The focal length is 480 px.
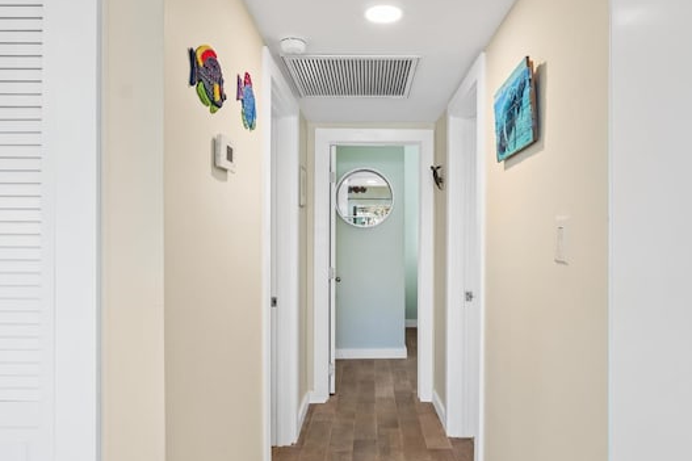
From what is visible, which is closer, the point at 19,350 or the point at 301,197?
the point at 19,350

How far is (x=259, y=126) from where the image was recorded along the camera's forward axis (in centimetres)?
199

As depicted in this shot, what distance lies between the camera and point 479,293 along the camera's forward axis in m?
2.27

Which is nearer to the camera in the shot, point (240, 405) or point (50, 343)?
point (50, 343)

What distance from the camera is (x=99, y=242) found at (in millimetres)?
1170

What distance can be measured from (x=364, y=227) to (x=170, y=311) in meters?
3.92

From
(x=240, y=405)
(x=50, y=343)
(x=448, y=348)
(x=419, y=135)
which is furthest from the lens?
(x=419, y=135)

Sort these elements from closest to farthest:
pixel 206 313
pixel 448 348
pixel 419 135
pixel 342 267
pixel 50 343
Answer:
1. pixel 50 343
2. pixel 206 313
3. pixel 448 348
4. pixel 419 135
5. pixel 342 267

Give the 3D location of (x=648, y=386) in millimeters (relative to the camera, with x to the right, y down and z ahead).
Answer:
(564, 292, 858)

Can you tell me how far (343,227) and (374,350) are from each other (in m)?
1.37

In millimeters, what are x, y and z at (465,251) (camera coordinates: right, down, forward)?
(807, 142, 3168)

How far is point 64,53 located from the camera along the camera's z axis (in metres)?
1.17

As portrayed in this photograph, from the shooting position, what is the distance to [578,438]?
1232mm

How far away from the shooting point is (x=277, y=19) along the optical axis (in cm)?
195

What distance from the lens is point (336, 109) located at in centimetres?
334

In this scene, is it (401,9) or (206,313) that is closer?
(206,313)

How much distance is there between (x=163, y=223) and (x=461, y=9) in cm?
139

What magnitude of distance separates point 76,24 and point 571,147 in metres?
1.28

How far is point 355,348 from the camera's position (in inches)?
203

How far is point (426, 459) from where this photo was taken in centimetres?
281

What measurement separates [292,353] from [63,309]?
1990 mm

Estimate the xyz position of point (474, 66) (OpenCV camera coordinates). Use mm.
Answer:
(647, -823, 2357)

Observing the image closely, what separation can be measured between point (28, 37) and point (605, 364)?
157 cm
